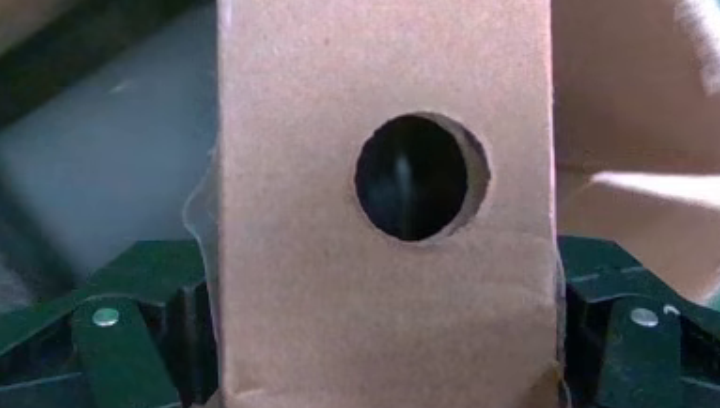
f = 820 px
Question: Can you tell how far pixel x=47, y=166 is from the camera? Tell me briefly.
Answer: Roughly 18.7 in from the viewpoint.

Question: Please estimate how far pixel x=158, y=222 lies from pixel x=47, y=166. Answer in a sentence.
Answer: It's about 2.9 in.

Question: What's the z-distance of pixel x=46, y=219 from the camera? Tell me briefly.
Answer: Somewhere near 18.8 in.

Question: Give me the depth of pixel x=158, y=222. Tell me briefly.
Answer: 19.5 in or so.

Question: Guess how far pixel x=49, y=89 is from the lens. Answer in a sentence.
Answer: I'd estimate 18.5 in.

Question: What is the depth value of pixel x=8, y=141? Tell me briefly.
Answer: 18.4 in, roughly.

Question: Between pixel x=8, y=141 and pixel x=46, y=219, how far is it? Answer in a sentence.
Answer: The distance is about 2.0 in.

